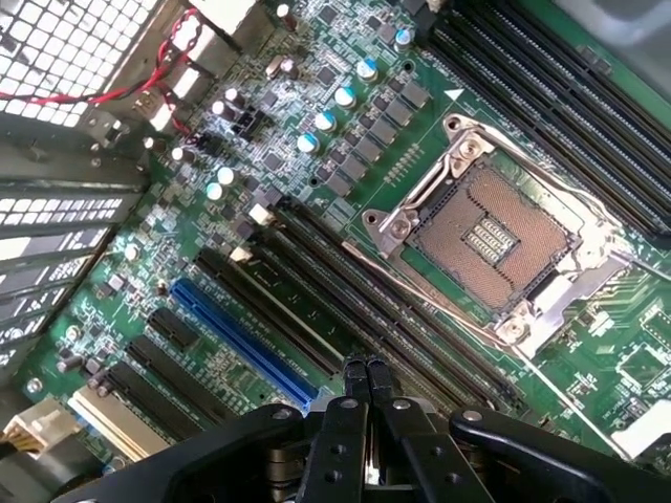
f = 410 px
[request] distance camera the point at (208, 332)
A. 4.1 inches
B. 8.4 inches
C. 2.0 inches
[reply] B
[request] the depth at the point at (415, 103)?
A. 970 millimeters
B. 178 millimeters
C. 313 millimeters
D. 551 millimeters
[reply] B
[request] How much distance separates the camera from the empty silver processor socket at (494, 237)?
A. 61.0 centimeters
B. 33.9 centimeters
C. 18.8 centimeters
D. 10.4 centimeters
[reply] C
